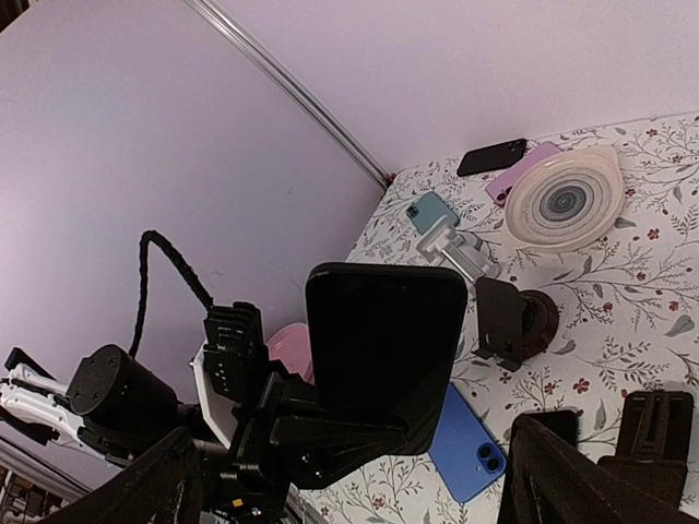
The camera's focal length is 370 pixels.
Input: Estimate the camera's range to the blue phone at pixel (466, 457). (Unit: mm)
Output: Around 348 mm
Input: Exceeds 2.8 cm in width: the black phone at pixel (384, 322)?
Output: Yep
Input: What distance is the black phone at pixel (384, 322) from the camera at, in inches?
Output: Around 7 in
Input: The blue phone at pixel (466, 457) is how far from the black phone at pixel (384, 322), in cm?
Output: Around 28 cm
